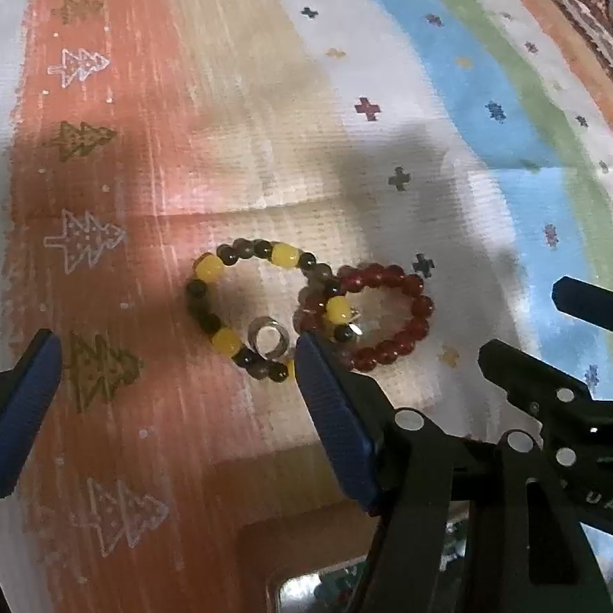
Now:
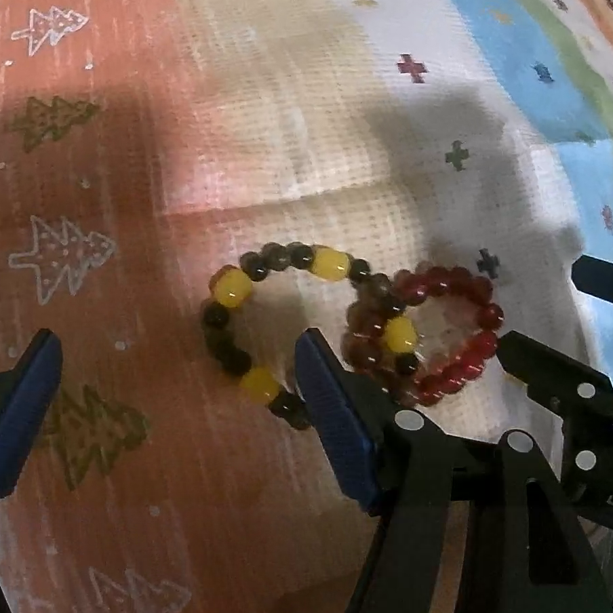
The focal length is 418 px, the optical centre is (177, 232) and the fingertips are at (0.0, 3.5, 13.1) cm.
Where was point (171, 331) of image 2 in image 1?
[162, 298]
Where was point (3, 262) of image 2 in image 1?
[39, 242]
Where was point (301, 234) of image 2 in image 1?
[263, 233]
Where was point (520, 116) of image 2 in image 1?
[464, 147]
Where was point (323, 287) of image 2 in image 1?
[280, 274]
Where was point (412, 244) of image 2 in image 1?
[354, 246]
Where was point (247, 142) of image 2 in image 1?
[226, 164]
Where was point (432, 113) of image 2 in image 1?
[381, 146]
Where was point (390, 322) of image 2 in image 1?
[331, 300]
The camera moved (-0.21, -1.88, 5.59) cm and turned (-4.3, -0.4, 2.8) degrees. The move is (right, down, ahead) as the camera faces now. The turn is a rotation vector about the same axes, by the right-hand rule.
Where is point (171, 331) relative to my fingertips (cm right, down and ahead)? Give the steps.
Match in image 1: (162, 298)
Lens distortion: small
Without the rotation = (162, 298) rotated by (4.3, 0.4, -2.8) degrees = (167, 267)
Shift in y = 267 - 331 = -64 px
Pixels from centre = 267 - 232 = 35 px
Depth = (focal length * move down - pixels from centre * move ahead) / shift = (418 * (-1.88) - 35 * 5.59) / (-64) = (-785.84 - 195.65) / (-64) = -981.49 / (-64) = 15.3 cm
Right of the camera = (x - centre x) * depth / focal length = (171 - 177) * 15.3 / 418 = -0.2 cm
Down from the camera = (y - centre y) * depth / focal length = (331 - 232) * 15.3 / 418 = 3.6 cm
Offset = (right, down, depth) - fingertips = (-0.2, 3.6, 15.3) - (0.0, 3.5, 13.1) = (-0.2, 0.1, 2.2) cm
Would the fingertips close on that exact spot? no
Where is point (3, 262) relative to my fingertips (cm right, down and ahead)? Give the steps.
Match in image 1: (39, 242)
Lens distortion: small
Without the rotation = (39, 242) rotated by (4.3, 0.4, -2.8) degrees = (42, 217)
Shift in y = 217 - 262 = -45 px
Pixels from centre = 217 - 232 = -15 px
Depth = (focal length * move down - pixels from centre * move ahead) / shift = (418 * (-1.88) - (-15) * 5.59) / (-45) = (-785.84 - (-83.85)) / (-45) = -701.99 / (-45) = 15.6 cm
Right of the camera ≈ -6.9 cm
Down from the camera ≈ 1.2 cm
Offset = (right, down, depth) - fingertips = (-6.9, 1.2, 15.6) - (0.0, 3.5, 13.1) = (-6.9, -2.3, 2.5) cm
Would the fingertips close on that exact spot? no
